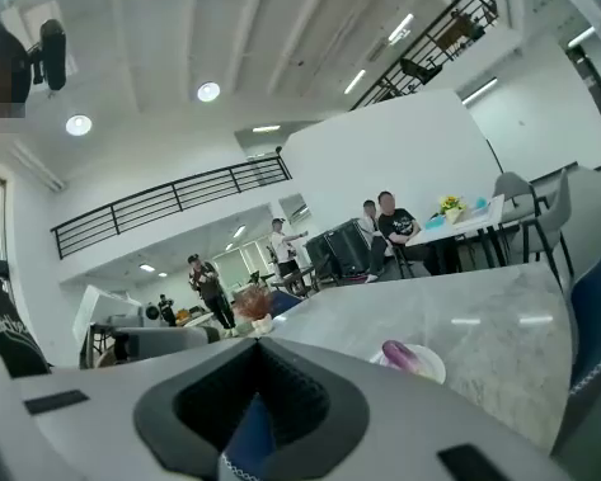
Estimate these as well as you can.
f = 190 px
Locate an eggplant with one point. Write "NOT_FOUND" for anything that's not in the picture.

(399, 353)

